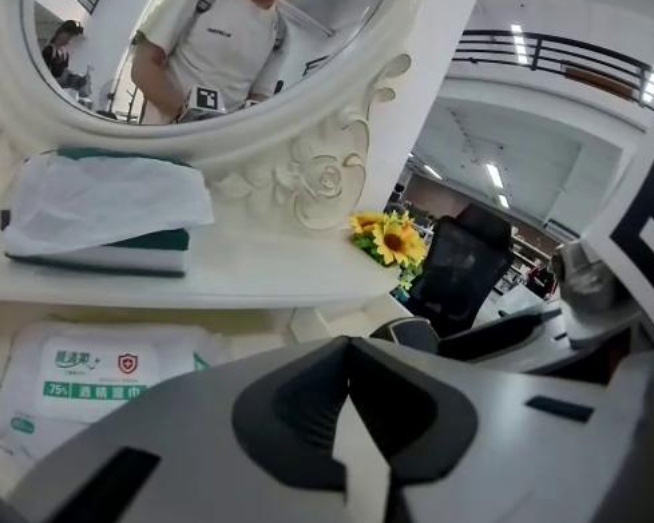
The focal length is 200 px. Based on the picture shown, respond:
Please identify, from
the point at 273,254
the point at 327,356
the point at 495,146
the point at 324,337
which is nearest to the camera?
the point at 327,356

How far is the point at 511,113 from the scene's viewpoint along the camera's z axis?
4.368ft

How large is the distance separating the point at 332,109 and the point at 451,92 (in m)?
2.864

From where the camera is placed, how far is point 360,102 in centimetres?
22.3

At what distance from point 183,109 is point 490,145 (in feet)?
14.194

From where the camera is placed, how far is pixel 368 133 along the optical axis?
0.254 meters

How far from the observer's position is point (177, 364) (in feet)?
0.436

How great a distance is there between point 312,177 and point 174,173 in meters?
0.161

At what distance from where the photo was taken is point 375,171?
363 millimetres

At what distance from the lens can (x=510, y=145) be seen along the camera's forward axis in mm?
2176

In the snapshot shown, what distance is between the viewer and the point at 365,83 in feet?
0.659

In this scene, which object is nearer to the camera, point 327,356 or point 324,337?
point 327,356

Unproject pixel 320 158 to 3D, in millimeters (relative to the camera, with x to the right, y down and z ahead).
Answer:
(-10, -133, 242)

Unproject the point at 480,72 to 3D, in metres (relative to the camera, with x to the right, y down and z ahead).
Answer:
(1.740, -2.151, 1.339)

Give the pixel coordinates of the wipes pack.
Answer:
(75,375)

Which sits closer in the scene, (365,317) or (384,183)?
(365,317)

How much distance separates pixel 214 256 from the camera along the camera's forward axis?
189 millimetres

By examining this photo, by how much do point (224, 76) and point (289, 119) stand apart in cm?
8.6
